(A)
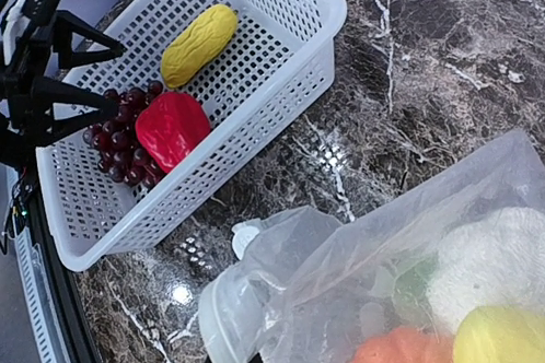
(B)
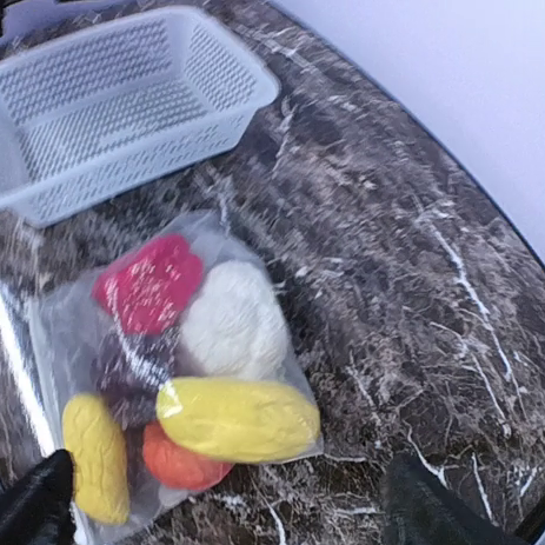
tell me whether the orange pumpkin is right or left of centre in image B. Left
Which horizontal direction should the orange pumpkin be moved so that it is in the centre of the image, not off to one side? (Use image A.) Left
